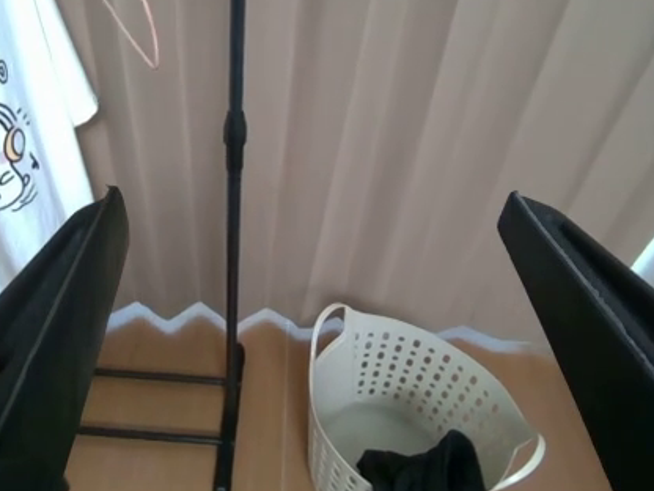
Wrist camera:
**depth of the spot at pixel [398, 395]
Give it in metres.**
~1.30 m.

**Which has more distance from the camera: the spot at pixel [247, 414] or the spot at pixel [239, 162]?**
The spot at pixel [247, 414].

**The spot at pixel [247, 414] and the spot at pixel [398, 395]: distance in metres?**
~0.38 m.

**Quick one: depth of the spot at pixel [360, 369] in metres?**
~1.24 m.

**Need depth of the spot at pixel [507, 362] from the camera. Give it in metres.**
~1.53 m.

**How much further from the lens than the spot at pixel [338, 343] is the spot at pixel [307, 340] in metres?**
~0.35 m.

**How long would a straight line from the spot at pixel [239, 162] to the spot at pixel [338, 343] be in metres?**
~0.54 m.

